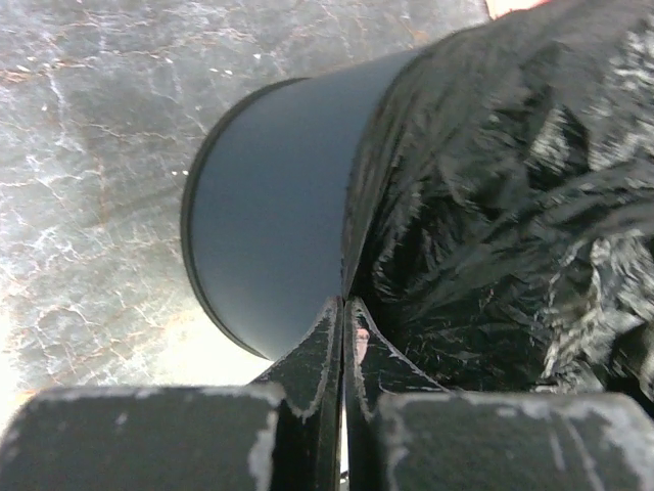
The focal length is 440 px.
From the camera, the spot at pixel 500,187 is more distant than the spot at pixel 103,448 by 0.068 metres.
The distance from the camera to the spot at pixel 447,281 is 0.106 metres.
The spot at pixel 445,370 has a depth from the camera of 0.109 metres.
Out of the spot at pixel 400,166 and the spot at pixel 13,352, the one further from the camera is the spot at pixel 13,352.
A straight line from the spot at pixel 447,281 to the spot at pixel 400,166 would be 0.032 metres long.
By my estimate, the spot at pixel 364,329 is 0.107 metres from the camera.
In the real scene, the spot at pixel 364,329 and the spot at pixel 13,352 are separated by 0.251 metres, point to point.
